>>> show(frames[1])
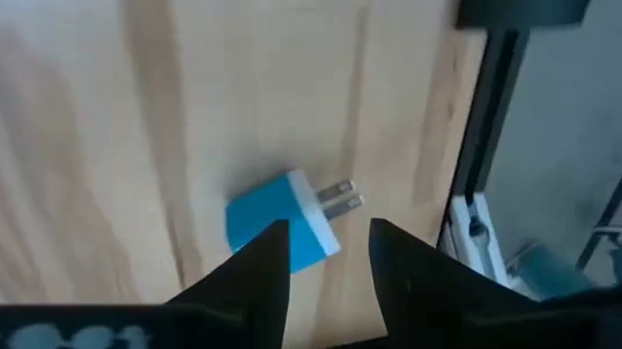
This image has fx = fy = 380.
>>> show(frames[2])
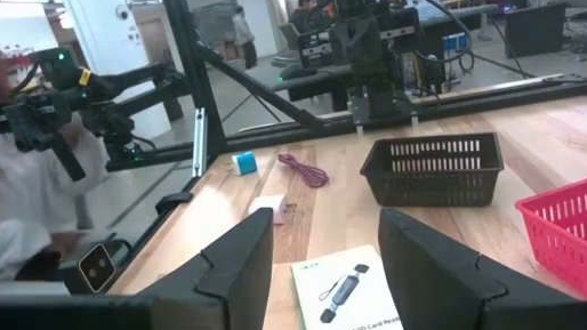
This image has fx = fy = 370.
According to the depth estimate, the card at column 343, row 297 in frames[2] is 32.3cm from the camera.
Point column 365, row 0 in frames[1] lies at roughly 14.6cm from the camera.
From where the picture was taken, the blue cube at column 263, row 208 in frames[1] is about 16.2cm away.
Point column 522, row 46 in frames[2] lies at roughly 370.8cm from the camera.
